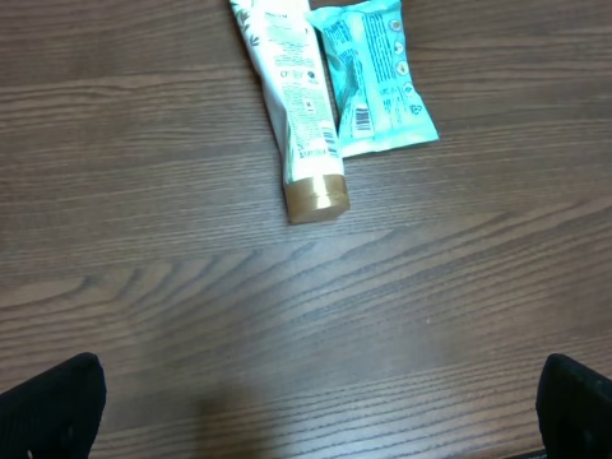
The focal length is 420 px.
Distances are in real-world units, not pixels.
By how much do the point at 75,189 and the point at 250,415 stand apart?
230 mm

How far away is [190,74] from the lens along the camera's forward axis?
35.2cm

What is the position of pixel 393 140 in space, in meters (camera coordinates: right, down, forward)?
(0.073, -0.074, 0.344)

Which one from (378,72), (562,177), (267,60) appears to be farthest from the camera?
(562,177)

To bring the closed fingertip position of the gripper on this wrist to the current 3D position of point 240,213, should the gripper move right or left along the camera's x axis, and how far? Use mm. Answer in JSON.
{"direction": "left", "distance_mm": 55}

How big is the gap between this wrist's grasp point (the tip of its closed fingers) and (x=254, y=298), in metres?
0.25

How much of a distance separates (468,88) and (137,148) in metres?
0.29

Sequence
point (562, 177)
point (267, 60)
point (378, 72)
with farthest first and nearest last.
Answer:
point (562, 177) → point (378, 72) → point (267, 60)

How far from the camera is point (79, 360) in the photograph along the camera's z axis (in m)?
0.09

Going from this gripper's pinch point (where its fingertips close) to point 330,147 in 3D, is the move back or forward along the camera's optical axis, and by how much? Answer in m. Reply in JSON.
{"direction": "forward", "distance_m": 0.218}

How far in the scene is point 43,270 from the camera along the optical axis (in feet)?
1.07

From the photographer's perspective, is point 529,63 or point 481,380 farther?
point 529,63

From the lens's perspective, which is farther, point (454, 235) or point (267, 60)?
point (454, 235)

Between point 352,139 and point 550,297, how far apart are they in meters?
0.23

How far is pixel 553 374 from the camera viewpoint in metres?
0.08

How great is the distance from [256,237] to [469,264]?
0.19 metres

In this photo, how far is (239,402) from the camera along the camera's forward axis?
0.33 m

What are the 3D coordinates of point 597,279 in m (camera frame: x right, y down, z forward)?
(0.265, 0.046, 0.367)

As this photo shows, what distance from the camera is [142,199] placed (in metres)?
0.34

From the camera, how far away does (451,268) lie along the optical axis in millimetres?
357

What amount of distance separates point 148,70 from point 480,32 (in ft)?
0.98

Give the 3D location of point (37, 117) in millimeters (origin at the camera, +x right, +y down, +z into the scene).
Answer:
(-218, -91, 338)

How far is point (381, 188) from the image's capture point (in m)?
0.36

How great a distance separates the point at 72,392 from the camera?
3.35 inches

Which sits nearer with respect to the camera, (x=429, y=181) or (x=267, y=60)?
(x=267, y=60)

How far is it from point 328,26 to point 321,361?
278 millimetres

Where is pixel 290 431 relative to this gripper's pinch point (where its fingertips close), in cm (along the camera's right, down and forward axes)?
(-1.4, 12.9, 23.8)
